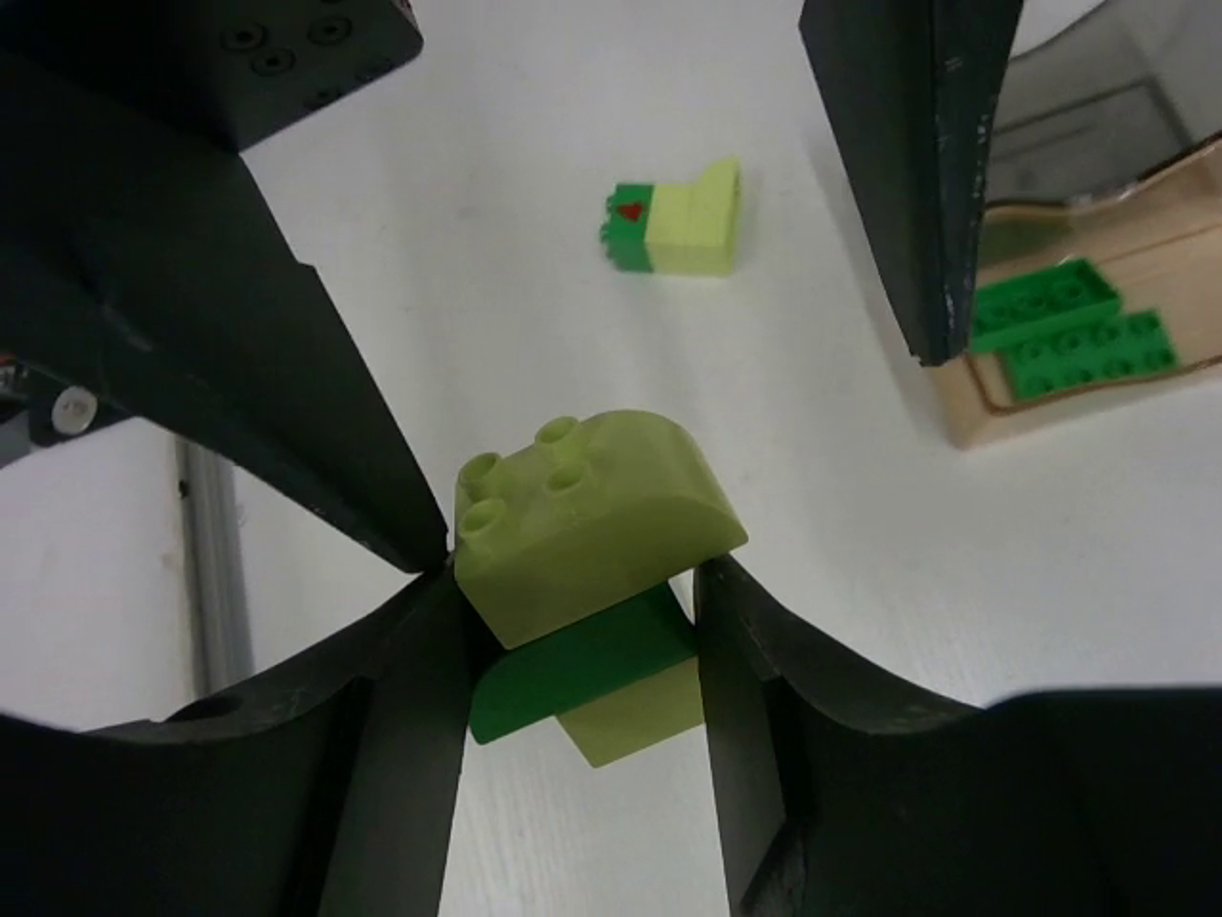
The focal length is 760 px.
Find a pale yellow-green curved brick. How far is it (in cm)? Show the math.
Pixel: (608, 507)
Opposite edges: (455, 572), (700, 458)
Apparent span = sqrt((700 - 455)**2 + (572 - 458)**2) = 270 px
Real span ~ 4.7 cm
Depth = focal length * real span / apparent span = 760 * 4.7 / 270 = 13.2 cm
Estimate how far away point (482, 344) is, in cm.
39.5
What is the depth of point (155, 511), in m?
0.414
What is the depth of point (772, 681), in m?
0.081
